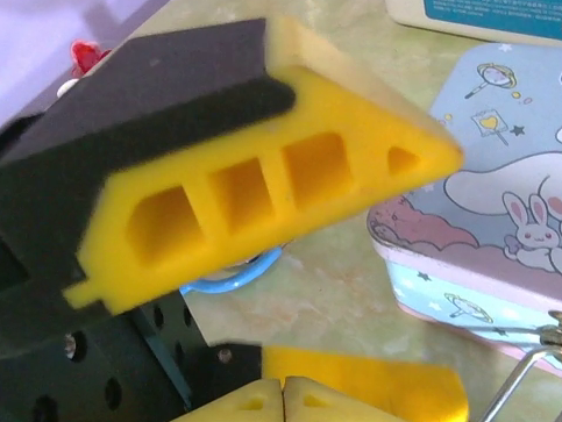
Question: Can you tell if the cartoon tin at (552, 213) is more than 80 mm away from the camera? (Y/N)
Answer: Y

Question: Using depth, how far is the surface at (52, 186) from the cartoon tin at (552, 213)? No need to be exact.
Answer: about 175 mm

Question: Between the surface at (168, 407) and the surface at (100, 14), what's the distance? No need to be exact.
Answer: about 611 mm

